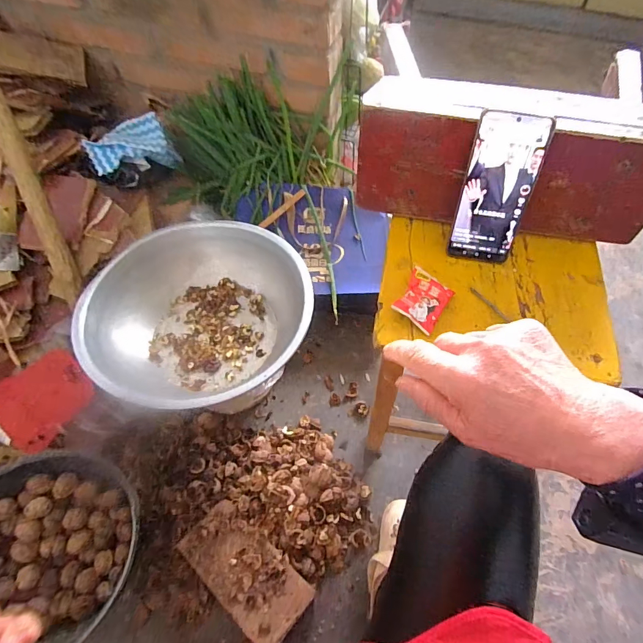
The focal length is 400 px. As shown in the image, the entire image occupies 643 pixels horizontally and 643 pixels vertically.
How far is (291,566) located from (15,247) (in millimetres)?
874

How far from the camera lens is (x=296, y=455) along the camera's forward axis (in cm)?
81.2

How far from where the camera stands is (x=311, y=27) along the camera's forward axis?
0.78 m

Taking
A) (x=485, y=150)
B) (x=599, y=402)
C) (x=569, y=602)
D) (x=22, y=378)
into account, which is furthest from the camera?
(x=22, y=378)

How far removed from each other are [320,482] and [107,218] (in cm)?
68.9

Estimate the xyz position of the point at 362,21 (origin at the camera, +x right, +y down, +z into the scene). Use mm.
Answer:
(93, -648, 876)

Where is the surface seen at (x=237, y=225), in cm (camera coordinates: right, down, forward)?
(-16.1, -18.7, 80.0)

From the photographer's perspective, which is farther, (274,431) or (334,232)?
(334,232)

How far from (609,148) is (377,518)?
27.90 inches

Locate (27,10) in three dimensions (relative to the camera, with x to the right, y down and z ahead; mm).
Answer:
(-640, -683, 960)

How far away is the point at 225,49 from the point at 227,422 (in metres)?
0.79

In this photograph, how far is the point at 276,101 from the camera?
2.932 ft

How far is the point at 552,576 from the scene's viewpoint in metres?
0.71

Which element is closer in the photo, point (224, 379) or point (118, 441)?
point (224, 379)

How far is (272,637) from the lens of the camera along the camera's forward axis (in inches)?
24.92

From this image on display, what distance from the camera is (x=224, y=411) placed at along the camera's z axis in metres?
0.86

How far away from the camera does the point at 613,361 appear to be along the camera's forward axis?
0.40 m

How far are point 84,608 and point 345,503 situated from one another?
1.543 feet

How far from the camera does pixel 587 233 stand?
0.49 m

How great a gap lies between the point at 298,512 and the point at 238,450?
19.7cm

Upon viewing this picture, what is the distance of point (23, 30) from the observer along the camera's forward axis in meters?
0.99

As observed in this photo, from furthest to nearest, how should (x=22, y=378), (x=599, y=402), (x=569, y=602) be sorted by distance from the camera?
1. (x=22, y=378)
2. (x=569, y=602)
3. (x=599, y=402)

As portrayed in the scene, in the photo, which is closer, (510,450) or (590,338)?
(510,450)
